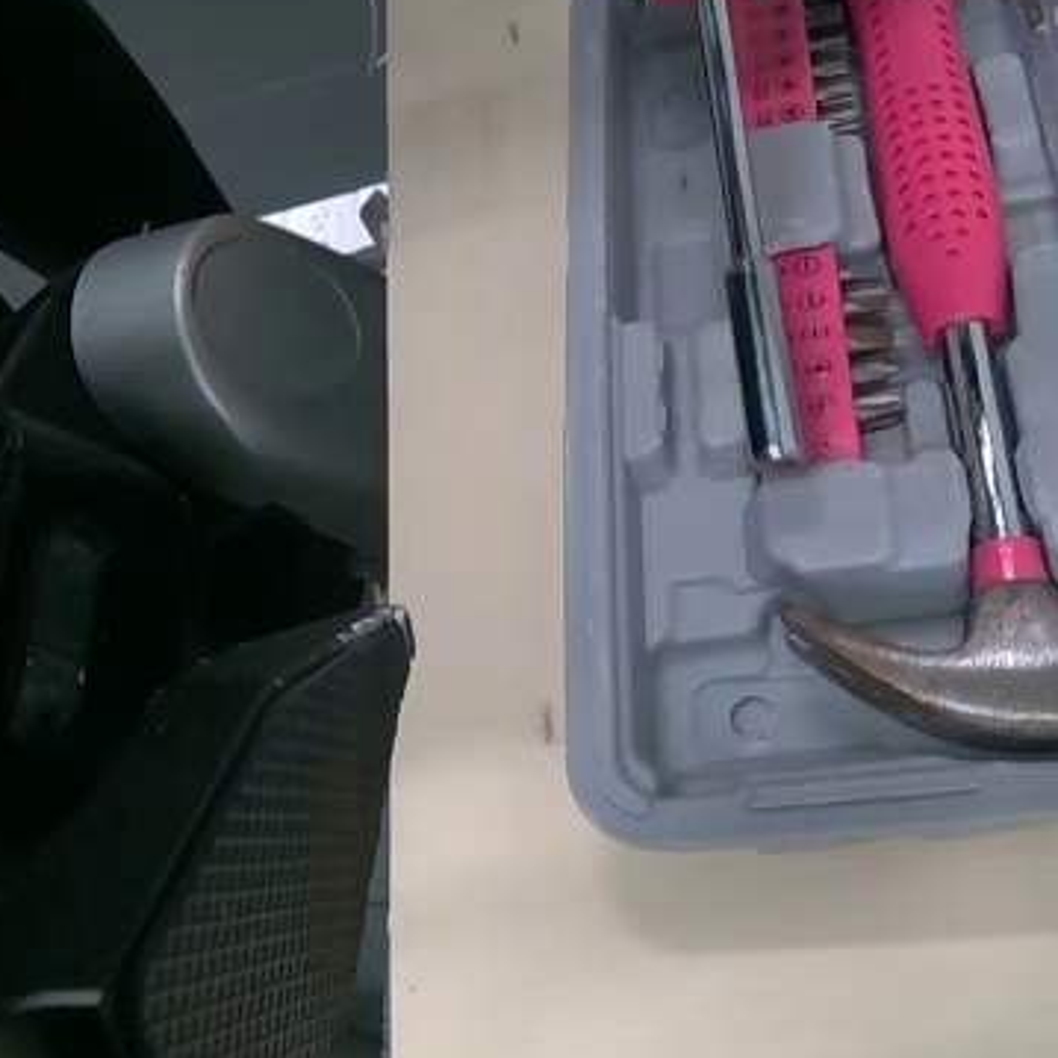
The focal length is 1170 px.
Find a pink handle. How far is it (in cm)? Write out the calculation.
Position in the image: (938, 198)
Opposite edges: (873, 145), (983, 126)
Apparent span = √((983 − 873)² + (145 − 126)²) = 112 px
Real span ≈ 2.1 cm
Depth = focal length × real span ÷ apparent span = 1170 × 2.1 ÷ 112 = 21.9 cm
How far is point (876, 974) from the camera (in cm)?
18.5
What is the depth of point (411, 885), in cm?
20.5
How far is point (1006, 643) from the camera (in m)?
0.180
